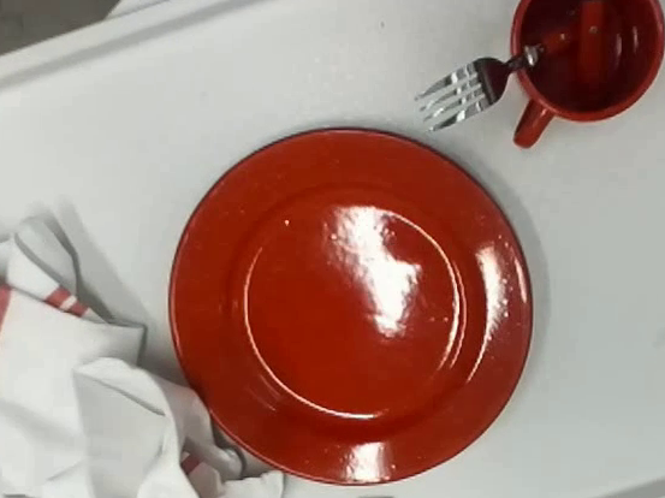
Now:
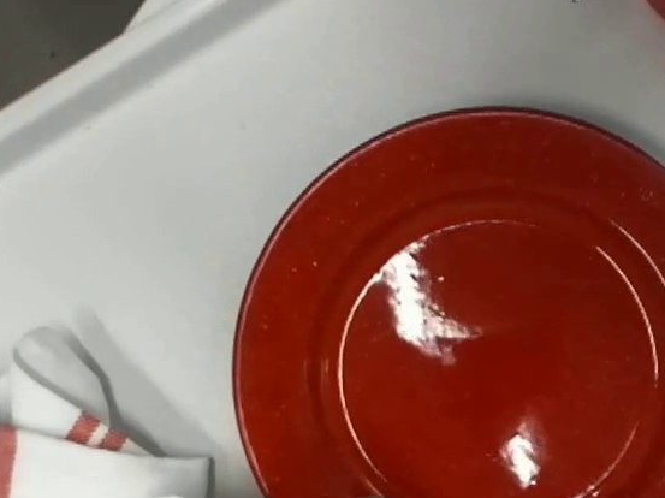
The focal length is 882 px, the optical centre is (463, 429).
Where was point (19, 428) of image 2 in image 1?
[13, 288]
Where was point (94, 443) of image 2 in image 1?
[65, 308]
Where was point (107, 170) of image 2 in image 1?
[96, 103]
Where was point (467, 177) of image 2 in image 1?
[359, 175]
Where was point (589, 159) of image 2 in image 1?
[444, 184]
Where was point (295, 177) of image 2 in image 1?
[236, 140]
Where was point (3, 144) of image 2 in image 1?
[20, 73]
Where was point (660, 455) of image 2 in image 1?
[454, 389]
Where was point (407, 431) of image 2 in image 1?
[287, 337]
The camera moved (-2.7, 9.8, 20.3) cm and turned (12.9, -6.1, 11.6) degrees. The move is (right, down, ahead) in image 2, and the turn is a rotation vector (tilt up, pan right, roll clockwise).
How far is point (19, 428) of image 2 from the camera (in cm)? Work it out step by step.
Match in image 1: (13, 288)
Lens distortion: small
With the camera's turn undone = (13, 288) rotated by (-12.9, 6.1, -11.6) degrees = (127, 568)
Parallax in y = 568 - 428 = 140 px
Pixels from centre = 568 - 429 = 139 px
Depth = (focal length * move down - pixels from centre * move ahead) / parallax = (882 * 9.8 - 139 * 20.3) / 140 = (8643.6 - 2821.7) / 140 = 5821.9 / 140 = 41.6 cm
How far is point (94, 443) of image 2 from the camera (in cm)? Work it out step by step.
Match in image 1: (65, 308)
Lens distortion: small
With the camera's turn undone = (65, 308) rotated by (-12.9, 6.1, -11.6) degrees = (176, 578)
Parallax in y = 578 - 443 = 135 px
Pixels from centre = 578 - 429 = 149 px
Depth = (focal length * move down - pixels from centre * move ahead) / parallax = (882 * 9.8 - 149 * 20.3) / 135 = (8643.6 - 3024.7) / 135 = 5618.9 / 135 = 41.6 cm
